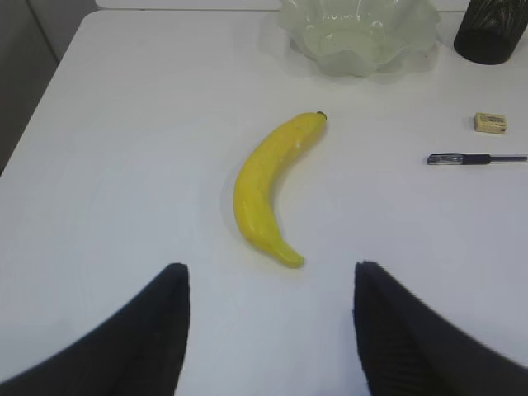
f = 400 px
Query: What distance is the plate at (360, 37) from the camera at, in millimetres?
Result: 608
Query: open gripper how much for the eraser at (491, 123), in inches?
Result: 1.0
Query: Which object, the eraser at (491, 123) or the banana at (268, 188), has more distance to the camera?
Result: eraser
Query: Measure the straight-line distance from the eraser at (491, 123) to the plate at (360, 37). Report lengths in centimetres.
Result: 23.1
